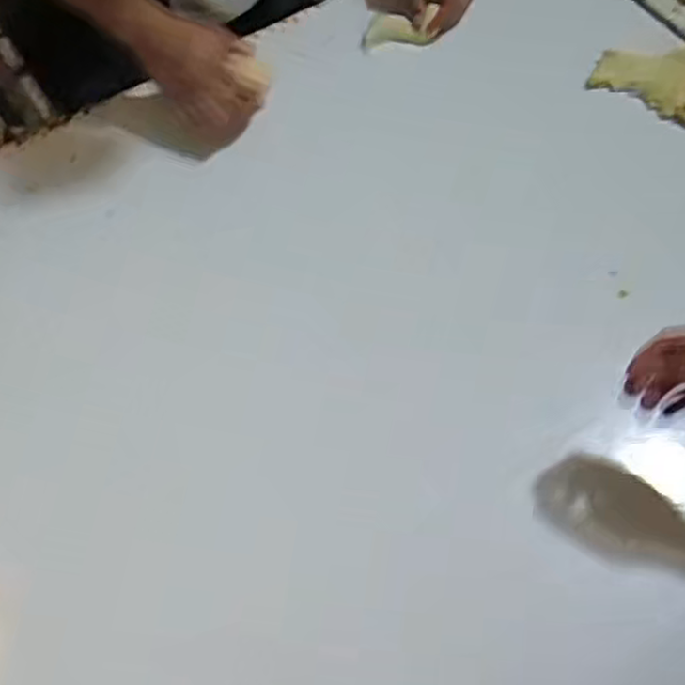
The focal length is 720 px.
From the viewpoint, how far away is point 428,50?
904mm

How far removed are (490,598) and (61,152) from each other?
67.9cm

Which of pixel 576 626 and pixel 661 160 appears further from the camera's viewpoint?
pixel 661 160

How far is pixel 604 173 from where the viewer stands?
2.786ft

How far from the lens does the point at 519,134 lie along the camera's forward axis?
870mm

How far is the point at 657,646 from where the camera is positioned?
610 mm

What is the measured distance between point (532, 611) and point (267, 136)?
0.596 metres

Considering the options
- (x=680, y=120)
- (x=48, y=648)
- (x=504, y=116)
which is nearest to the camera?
(x=48, y=648)

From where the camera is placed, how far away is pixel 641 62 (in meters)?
0.830

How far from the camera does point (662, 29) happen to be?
2.774 feet

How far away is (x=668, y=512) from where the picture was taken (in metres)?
0.603

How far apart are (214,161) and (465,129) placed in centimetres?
31.5

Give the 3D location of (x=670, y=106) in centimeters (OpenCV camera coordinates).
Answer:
(37.0, -26.6, 79.5)

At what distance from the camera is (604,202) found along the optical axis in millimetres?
858

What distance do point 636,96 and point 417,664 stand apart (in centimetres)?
66.3

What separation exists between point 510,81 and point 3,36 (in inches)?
43.24

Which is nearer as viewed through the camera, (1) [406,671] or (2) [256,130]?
(1) [406,671]

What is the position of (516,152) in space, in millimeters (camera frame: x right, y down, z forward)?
(214, -234, 878)

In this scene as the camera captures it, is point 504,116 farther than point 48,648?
Yes

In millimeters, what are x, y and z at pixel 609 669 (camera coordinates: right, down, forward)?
(233, 286, 611)

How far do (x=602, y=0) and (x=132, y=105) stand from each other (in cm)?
59.4

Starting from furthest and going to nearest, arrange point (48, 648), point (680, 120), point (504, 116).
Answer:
point (504, 116), point (680, 120), point (48, 648)

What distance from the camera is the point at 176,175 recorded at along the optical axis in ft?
2.790
